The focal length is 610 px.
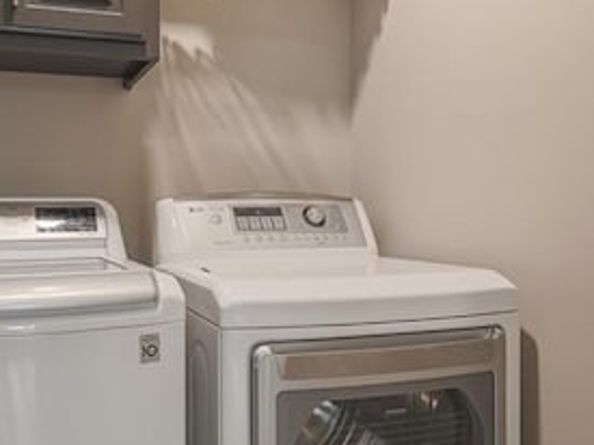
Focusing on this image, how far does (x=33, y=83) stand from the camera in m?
1.78

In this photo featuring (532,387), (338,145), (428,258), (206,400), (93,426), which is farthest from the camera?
(338,145)

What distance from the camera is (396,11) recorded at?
1997 mm

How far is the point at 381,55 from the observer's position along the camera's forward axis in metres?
2.08

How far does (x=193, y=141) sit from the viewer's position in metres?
2.02

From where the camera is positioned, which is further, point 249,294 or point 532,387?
point 532,387

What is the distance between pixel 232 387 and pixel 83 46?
0.90 m

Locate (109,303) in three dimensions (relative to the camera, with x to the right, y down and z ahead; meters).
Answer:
(-0.34, 0.15, 1.06)

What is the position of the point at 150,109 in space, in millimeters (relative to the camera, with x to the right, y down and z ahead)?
(-493, -375, 1948)

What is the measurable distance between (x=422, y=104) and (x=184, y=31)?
800 mm

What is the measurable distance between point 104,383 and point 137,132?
1.07 meters

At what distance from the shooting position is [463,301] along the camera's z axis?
53.3 inches

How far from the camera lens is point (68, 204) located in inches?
62.4

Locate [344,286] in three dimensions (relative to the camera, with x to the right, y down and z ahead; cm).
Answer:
(8, 13, 128)

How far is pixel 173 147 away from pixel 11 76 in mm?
559

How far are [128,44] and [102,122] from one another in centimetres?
46

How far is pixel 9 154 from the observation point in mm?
1745

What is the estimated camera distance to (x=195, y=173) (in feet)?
6.64

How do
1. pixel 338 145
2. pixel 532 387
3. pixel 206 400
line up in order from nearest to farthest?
pixel 206 400 → pixel 532 387 → pixel 338 145

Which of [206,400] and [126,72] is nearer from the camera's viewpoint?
[206,400]

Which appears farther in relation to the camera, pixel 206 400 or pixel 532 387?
pixel 532 387

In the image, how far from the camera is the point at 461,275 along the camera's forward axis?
1.42 m

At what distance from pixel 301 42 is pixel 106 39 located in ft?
2.97
